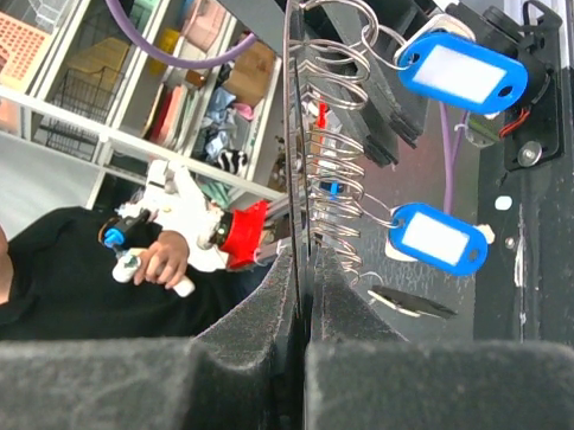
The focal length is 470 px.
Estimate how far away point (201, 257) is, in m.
1.11
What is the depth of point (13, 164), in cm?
221.6
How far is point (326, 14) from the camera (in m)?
0.20
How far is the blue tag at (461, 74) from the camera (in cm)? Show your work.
Actual size ≈ 2.6 cm
Edge pixels: (451, 105), (472, 43)
Apparent size = √((472 - 451)² + (105 - 43)²) = 65 px
Distance = focal length × actual size / apparent size = 470 × 2.6 / 65 = 18.8 cm
